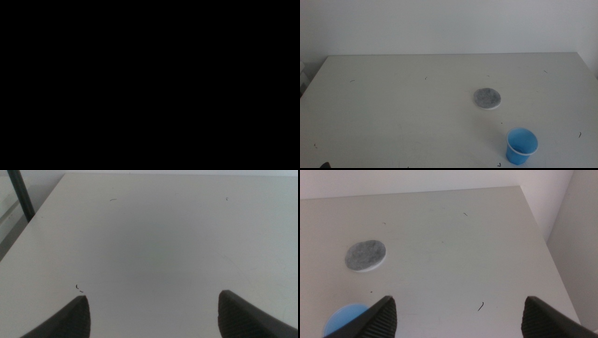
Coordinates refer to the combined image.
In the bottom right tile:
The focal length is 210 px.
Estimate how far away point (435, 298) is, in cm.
38.2
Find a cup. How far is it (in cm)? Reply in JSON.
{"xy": [344, 318], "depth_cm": 29.7}
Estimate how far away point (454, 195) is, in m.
0.601
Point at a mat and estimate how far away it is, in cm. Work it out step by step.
Pixel: (365, 255)
Edge pixels: (344, 261), (386, 252)
Apparent size = √((386 - 344)² + (261 - 252)²) = 43 px
True size ≈ 9.1 cm
Depth = focal length · true size / apparent size = 210 · 9.1 / 43 = 44.4 cm
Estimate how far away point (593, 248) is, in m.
0.514
